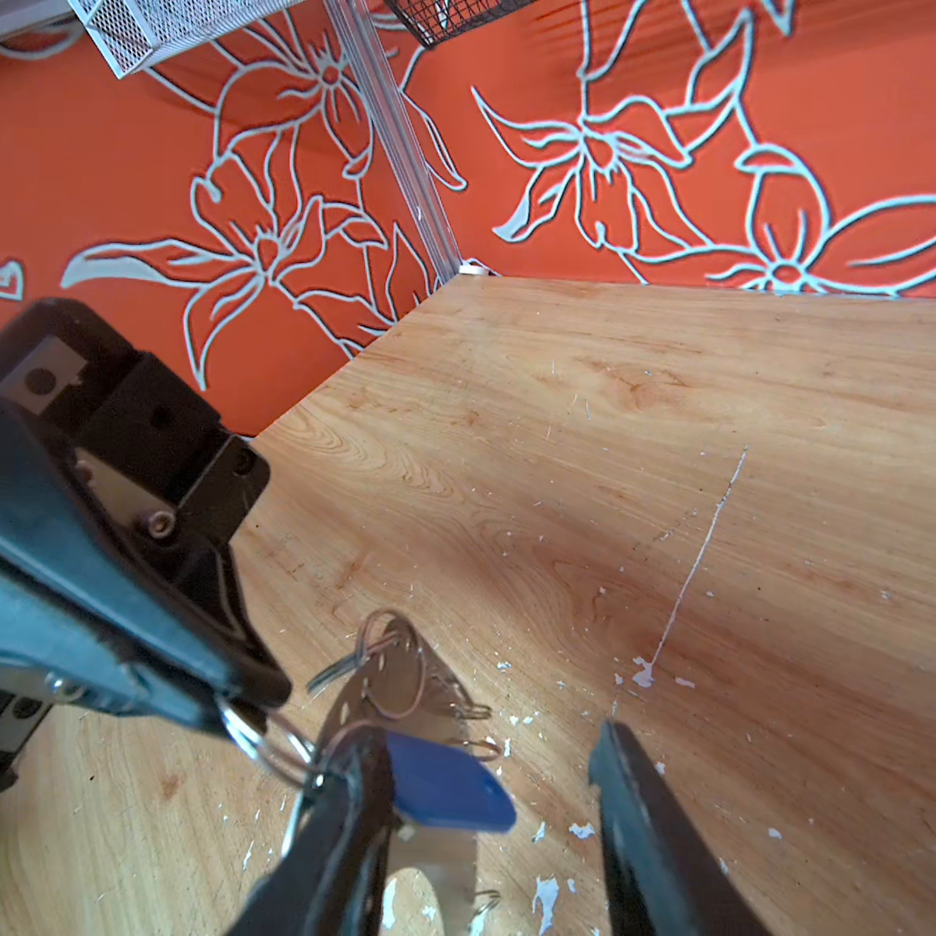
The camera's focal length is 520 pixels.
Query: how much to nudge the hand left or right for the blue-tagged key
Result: left 0.8 centimeters
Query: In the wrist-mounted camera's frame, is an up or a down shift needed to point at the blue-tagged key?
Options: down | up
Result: down
